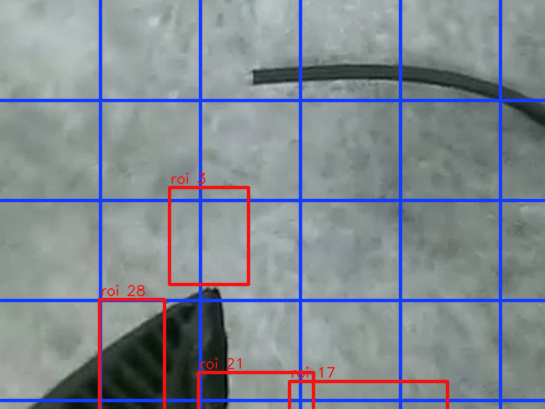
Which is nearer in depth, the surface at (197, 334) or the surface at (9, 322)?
The surface at (197, 334)
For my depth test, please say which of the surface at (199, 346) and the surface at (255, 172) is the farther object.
The surface at (255, 172)
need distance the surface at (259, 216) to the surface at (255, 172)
1.0 cm
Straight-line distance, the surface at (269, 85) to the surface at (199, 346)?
8.1 cm
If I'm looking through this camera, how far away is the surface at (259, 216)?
18.3 cm
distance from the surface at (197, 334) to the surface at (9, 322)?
8.1 cm
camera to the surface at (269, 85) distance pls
18.1 cm
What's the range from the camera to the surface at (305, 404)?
18.7 cm
